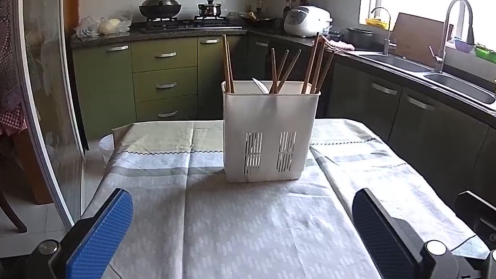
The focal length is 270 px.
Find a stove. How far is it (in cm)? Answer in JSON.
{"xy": [186, 24], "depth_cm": 189.7}
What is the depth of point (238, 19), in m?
2.235
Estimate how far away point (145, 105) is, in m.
1.813
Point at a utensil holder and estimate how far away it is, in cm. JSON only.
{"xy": [271, 133], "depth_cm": 40.0}
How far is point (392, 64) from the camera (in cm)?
132.8
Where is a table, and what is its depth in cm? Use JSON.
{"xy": [244, 246], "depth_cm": 31.4}
